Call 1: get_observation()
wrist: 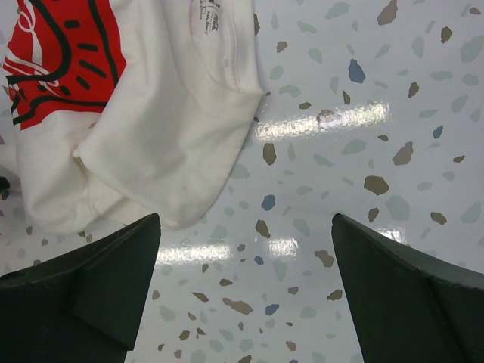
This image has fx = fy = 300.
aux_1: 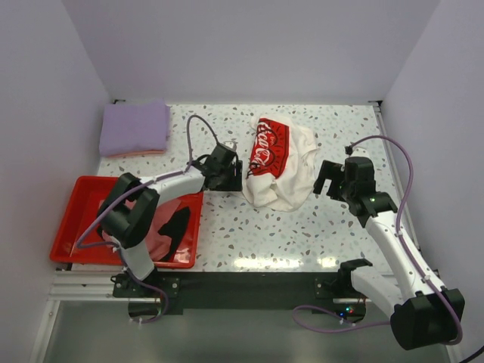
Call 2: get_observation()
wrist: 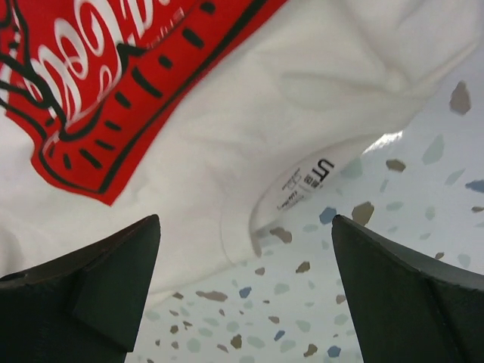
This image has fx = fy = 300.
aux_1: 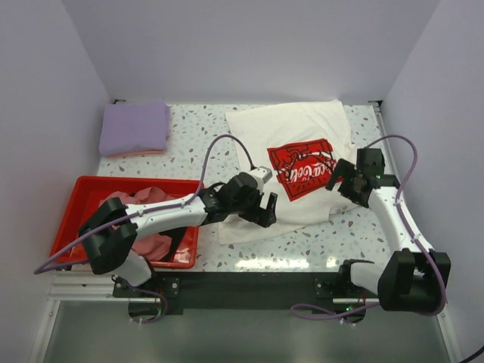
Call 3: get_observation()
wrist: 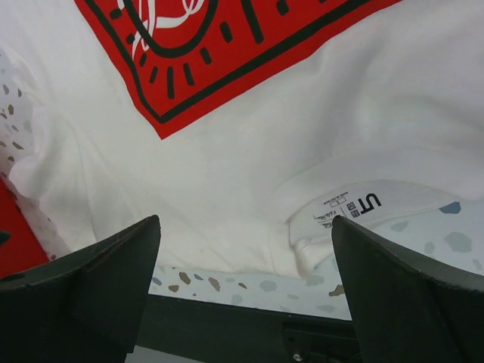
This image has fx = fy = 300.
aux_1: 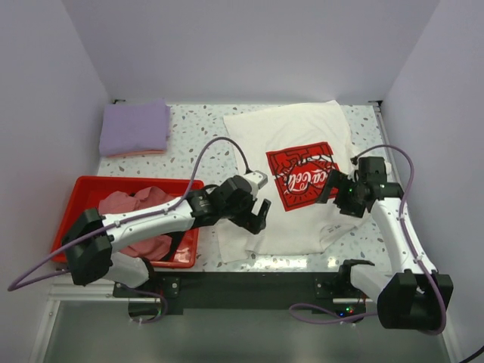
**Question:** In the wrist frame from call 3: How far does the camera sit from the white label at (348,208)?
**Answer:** ~23.4 cm

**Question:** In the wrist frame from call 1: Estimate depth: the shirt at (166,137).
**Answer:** ~27.6 cm

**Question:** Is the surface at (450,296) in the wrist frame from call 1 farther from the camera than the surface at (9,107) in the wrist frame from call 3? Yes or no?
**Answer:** No

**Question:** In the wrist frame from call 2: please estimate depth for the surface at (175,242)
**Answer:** ~27.1 cm

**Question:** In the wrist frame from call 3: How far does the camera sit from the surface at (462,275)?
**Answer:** ~7.3 cm

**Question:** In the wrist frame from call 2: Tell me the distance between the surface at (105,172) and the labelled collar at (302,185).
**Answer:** ~15.9 cm

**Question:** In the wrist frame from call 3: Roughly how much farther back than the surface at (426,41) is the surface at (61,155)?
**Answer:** ~16.8 cm

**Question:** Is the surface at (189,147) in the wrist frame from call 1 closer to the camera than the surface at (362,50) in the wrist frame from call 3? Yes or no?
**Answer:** No

